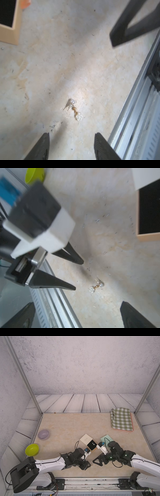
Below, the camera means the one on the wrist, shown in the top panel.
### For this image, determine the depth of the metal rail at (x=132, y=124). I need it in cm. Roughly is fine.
Around 19 cm

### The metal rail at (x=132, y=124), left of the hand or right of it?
Right

